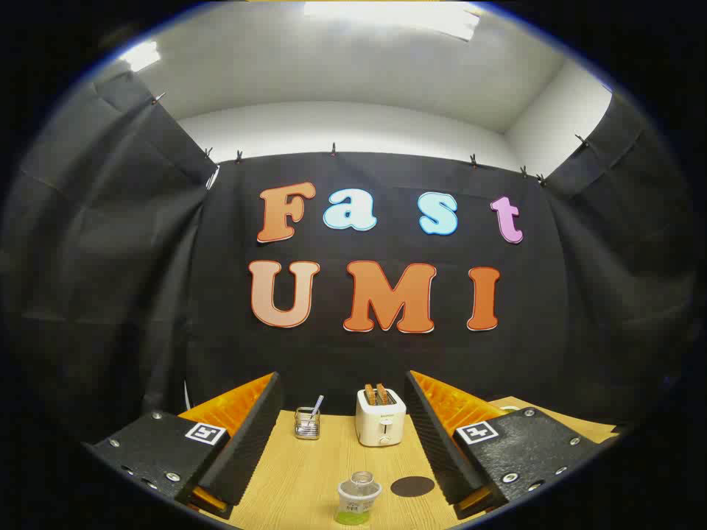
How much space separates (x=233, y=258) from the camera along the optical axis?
2.882 ft

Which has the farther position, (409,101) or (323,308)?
(409,101)

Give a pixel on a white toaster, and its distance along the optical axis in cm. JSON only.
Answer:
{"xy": [379, 417], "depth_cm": 46.8}

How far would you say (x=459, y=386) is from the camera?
72.1cm

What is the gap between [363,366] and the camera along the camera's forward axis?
0.75 metres

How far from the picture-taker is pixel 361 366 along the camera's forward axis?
0.75 meters

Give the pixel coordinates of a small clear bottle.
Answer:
(356, 500)

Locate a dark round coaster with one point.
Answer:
(412, 486)

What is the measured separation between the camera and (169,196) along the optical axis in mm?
745

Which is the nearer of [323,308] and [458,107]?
[323,308]

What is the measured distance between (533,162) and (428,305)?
186.8 cm

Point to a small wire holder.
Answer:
(306, 425)

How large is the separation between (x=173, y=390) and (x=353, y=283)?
850mm

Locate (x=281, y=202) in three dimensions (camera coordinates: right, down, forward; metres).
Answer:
(-0.303, -0.311, 0.966)

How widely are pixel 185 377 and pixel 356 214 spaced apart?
102.5cm

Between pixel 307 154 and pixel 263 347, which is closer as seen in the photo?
pixel 263 347

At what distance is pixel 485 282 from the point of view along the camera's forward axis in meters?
0.83

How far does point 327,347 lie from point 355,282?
278 millimetres

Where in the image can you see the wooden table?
(310, 471)

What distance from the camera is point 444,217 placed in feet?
3.03

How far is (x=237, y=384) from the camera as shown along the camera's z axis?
0.73 m

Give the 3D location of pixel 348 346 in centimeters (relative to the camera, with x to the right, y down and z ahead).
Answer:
(-1.5, 31.5, 77.4)
